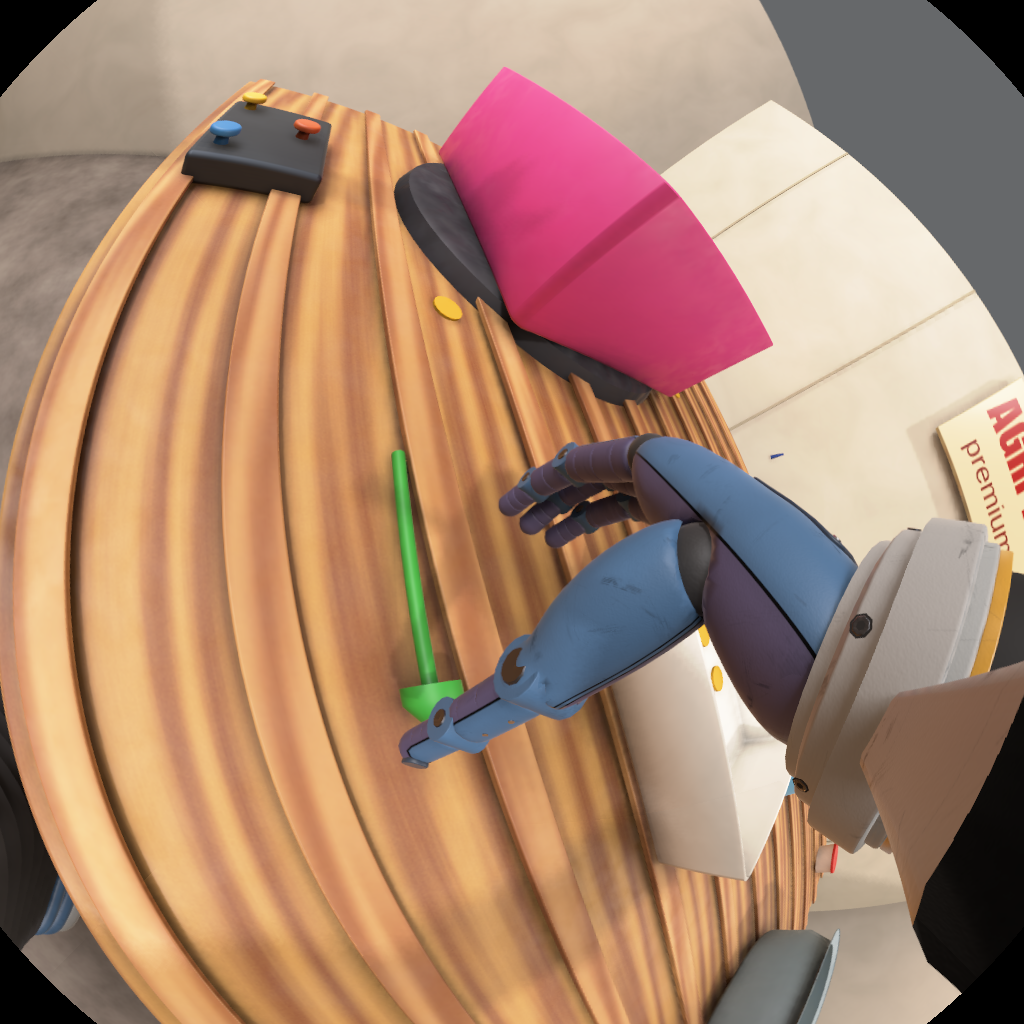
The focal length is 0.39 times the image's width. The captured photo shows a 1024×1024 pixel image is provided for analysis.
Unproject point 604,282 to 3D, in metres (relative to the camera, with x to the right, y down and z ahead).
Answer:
(0.093, -0.231, 0.347)

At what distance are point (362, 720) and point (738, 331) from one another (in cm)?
62.6

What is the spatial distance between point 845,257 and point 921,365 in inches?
19.96

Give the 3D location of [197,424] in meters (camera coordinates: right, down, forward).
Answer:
(-0.188, -0.052, 0.181)

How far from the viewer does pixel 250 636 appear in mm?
158

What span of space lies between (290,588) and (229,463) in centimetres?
7.8

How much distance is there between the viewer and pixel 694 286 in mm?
367

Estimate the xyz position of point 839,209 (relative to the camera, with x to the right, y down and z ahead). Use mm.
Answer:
(1318, -1218, 864)

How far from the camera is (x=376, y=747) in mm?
186

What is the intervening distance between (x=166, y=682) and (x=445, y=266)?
1.533 feet

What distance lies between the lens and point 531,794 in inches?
8.62

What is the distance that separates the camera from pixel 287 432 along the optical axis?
0.222 metres

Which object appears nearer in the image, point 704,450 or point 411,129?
point 704,450

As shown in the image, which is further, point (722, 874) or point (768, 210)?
point (768, 210)

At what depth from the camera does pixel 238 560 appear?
0.549 ft

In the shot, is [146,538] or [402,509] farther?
[402,509]

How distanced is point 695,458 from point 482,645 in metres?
0.190

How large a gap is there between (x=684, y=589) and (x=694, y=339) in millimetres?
525

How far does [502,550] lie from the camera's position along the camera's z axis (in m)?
0.305

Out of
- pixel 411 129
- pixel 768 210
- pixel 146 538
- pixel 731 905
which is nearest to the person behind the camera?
pixel 146 538

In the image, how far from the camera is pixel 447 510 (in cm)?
27.0

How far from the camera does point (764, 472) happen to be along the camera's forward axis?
4.215 feet

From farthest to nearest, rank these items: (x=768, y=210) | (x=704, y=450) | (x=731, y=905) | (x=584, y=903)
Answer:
(x=768, y=210)
(x=731, y=905)
(x=584, y=903)
(x=704, y=450)
